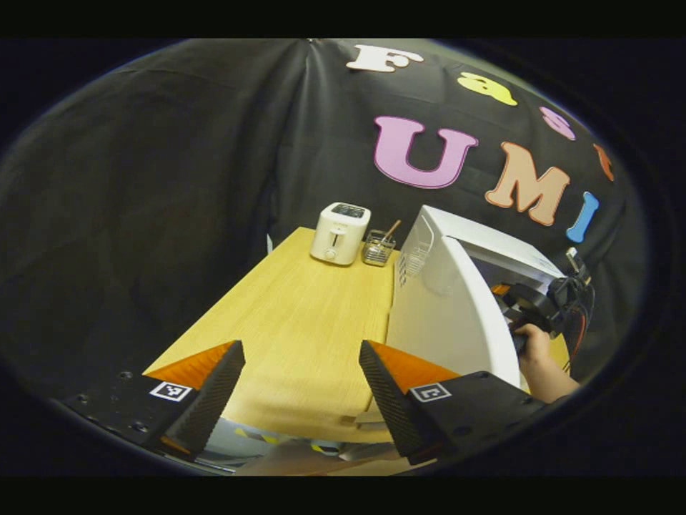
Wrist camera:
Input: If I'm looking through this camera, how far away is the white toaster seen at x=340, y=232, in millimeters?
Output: 598
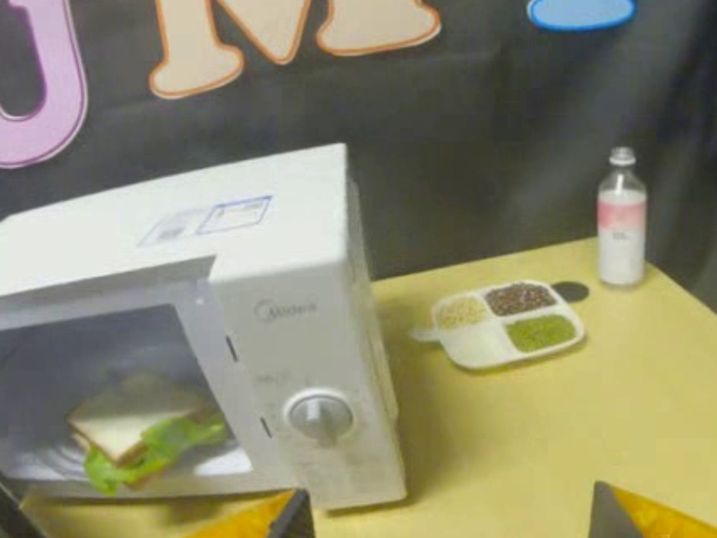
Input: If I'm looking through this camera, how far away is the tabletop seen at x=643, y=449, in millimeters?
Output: 385
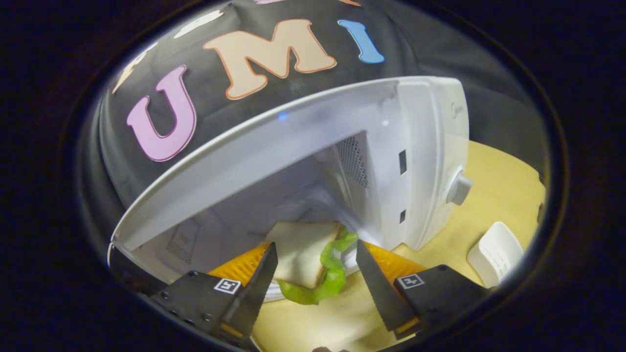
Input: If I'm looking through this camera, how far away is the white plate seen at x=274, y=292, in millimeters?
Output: 164
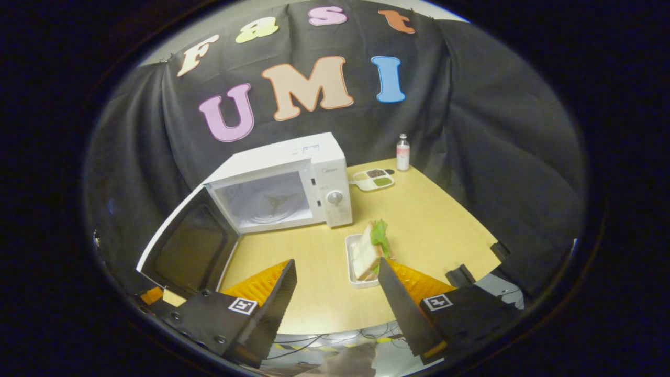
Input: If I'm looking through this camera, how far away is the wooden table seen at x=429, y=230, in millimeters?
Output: 436
